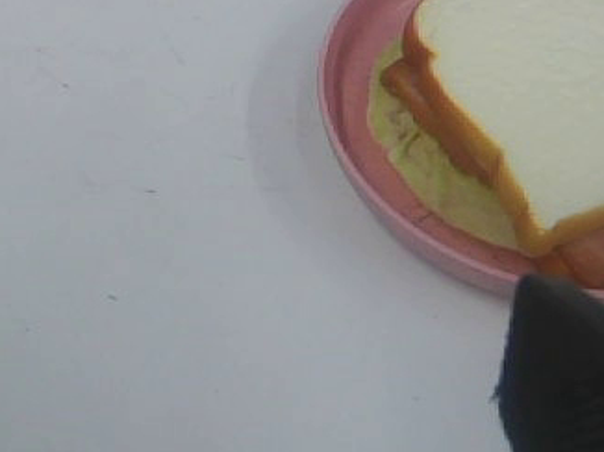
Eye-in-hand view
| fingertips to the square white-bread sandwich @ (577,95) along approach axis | 9.7 in |
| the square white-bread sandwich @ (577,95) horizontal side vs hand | right |
